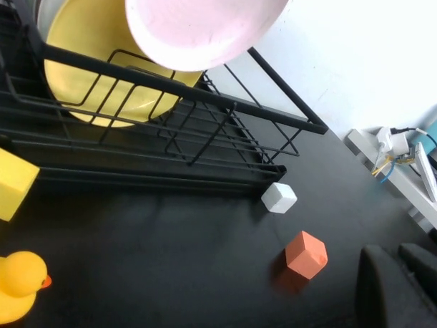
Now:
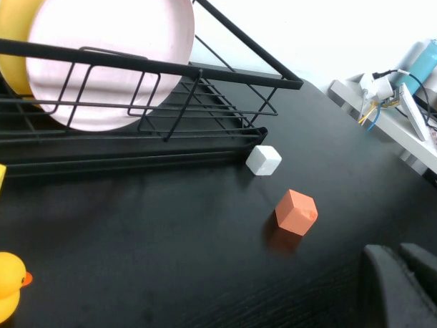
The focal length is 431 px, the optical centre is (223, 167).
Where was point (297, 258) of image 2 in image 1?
[302, 301]
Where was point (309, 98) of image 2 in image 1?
[327, 143]
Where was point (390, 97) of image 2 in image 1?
[406, 154]
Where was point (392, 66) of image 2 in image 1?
[410, 124]
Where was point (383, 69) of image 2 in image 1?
[401, 126]
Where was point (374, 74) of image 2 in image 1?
[392, 129]
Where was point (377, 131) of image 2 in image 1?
[389, 185]
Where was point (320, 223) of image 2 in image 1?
[328, 269]
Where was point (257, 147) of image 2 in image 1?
[274, 184]
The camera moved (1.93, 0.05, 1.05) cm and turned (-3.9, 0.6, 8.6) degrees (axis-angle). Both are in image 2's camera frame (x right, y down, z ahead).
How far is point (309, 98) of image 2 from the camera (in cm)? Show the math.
Match in image 1: (327, 143)
Lens distortion: small
Without the rotation = (327, 143) rotated by (3.9, -0.6, -8.6) degrees = (316, 99)
Parallax in x = 316 - 309 = 7 px, too small to triangulate
Depth by eye ~ 103.5 cm
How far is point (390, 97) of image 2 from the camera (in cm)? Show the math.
Match in image 1: (406, 154)
Lens distortion: small
Without the rotation = (406, 154) rotated by (3.9, -0.6, -8.6) degrees = (396, 98)
Parallax in x = 396 - 390 = 6 px, too small to triangulate
Depth by eye ~ 136.0 cm
